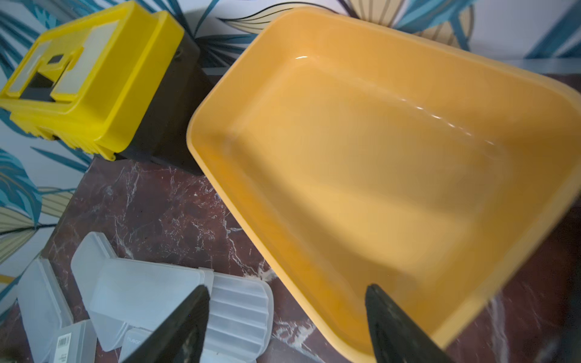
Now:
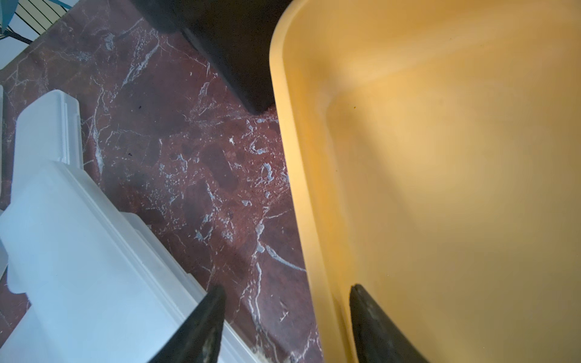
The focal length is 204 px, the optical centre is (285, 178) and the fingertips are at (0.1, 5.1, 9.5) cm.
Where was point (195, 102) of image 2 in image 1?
[170, 189]
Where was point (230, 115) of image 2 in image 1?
[190, 184]
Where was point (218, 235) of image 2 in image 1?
[207, 241]
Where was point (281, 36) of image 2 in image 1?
[189, 137]
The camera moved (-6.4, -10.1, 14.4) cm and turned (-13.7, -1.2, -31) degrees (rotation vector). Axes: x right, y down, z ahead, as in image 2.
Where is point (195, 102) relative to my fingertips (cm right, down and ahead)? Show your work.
Match in image 1: (170, 189)
Lens distortion: small, but non-square pixels can throw off triangulation
Depth by eye ≈ 21.8 cm
Right of the camera ≈ -9.6 cm
Down from the camera ≈ -7.6 cm
From the fingertips = (right, down, depth) − fingertips = (-9.6, -7.6, 21.8) − (0.1, 5.1, 9.5) = (-9.7, -12.7, 12.3) cm
Would the fingertips close on that exact spot? no
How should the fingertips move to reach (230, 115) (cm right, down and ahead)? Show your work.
Match in image 1: (190, 184)
Lens distortion: small, but non-square pixels can throw off triangulation
Depth by eye ≈ 20.3 cm
Right of the camera ≈ -5.5 cm
Down from the camera ≈ -5.9 cm
From the fingertips = (right, down, depth) − fingertips = (-5.5, -5.9, 20.3) − (0.1, 5.1, 9.5) = (-5.6, -11.0, 10.8) cm
Would the fingertips close on that exact spot? no
